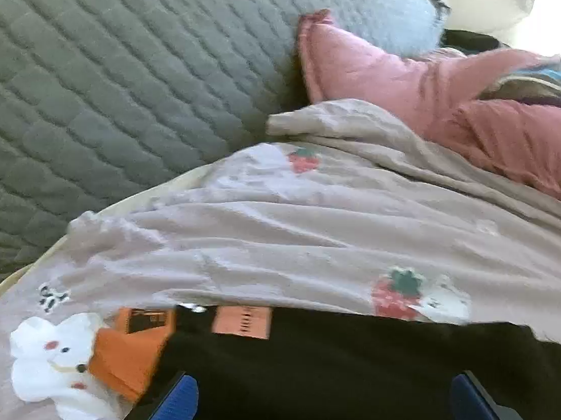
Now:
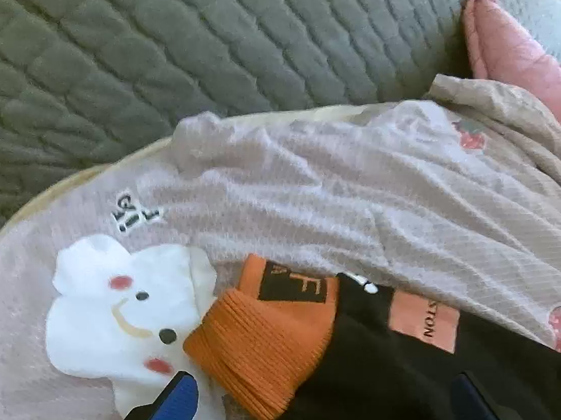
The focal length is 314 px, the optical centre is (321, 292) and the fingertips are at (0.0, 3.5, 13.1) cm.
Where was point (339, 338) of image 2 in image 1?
[169, 343]
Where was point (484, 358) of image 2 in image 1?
[300, 337]
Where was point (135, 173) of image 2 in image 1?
[48, 268]
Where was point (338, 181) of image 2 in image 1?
[180, 239]
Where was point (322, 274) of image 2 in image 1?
[166, 308]
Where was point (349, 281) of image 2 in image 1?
[181, 308]
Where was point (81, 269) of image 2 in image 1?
[26, 341]
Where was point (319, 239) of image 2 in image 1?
[166, 285]
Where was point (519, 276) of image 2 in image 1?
[331, 267]
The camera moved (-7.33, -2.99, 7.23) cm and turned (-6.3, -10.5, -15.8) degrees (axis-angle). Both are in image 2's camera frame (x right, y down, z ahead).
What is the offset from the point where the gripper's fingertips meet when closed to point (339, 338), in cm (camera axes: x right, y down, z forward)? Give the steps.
In image 1: (169, 343)
Lens distortion: too large to triangulate
Depth by eye: about 13.0 cm
Right of the camera = (x - centre x) * depth / focal length = (339 - 321) * 13.0 / 314 = 0.7 cm
Down from the camera = (y - centre y) * depth / focal length = (338 - 292) * 13.0 / 314 = 1.9 cm
From the fingertips = (right, down, depth) - fingertips = (0.7, 1.9, 13.0) - (0.0, 3.5, 13.1) = (0.7, -1.6, -0.1) cm
Between the fingers? maybe
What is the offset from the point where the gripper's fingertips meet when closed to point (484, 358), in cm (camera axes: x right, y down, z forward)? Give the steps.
In image 1: (300, 337)
Lens distortion: too large to triangulate
Depth by eye: about 15.6 cm
Right of the camera: about 9.1 cm
Down from the camera: about 3.7 cm
From the fingertips = (right, down, depth) - fingertips = (9.1, 3.7, 15.6) - (0.0, 3.5, 13.1) = (9.1, 0.2, 2.5) cm
Between the fingers? no
